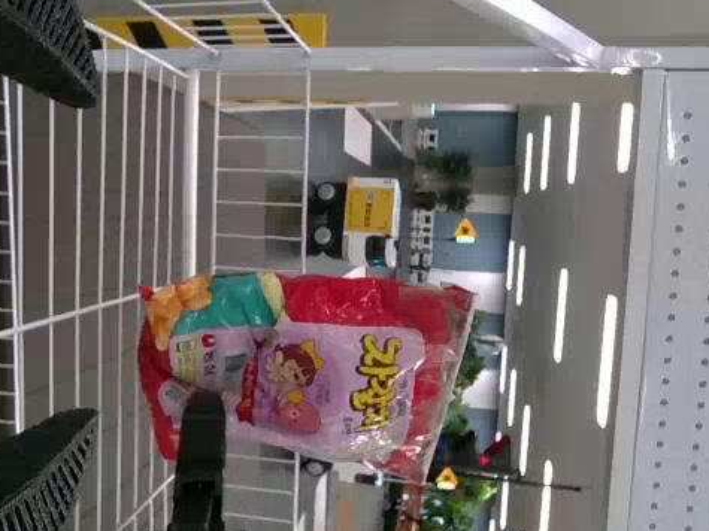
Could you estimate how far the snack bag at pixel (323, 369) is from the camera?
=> I'd estimate 36.3 centimeters.
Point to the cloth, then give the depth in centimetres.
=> I can't tell, because I don't see any cloth.
